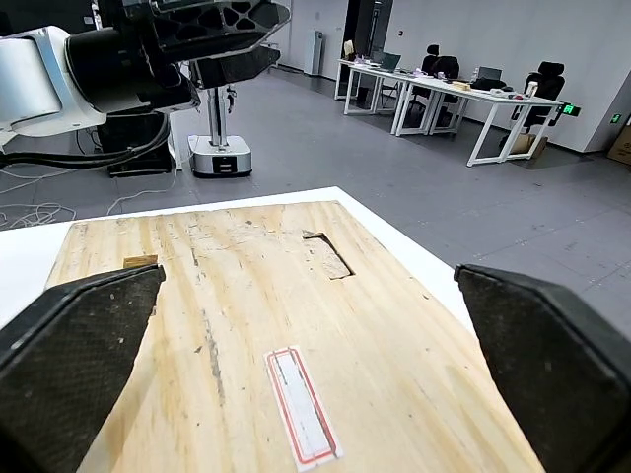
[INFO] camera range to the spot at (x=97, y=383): 3 inches.
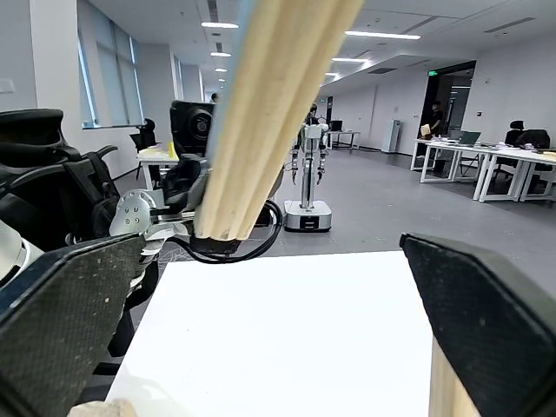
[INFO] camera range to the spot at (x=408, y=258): 4 inches.
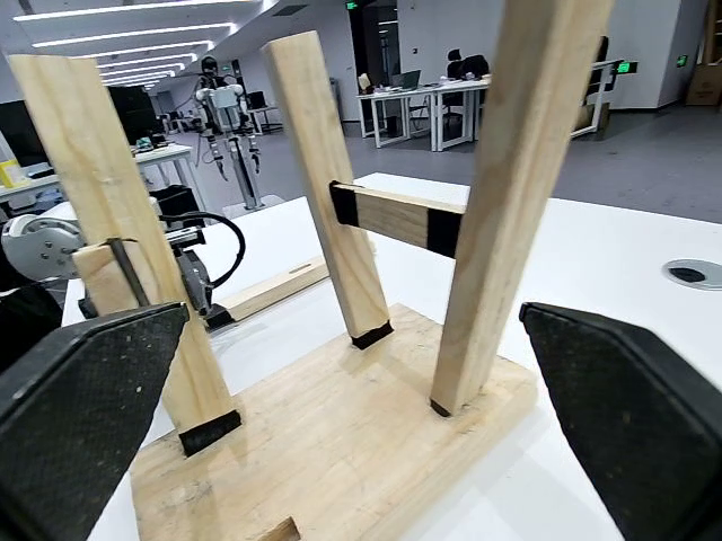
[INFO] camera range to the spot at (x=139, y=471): 9 inches.
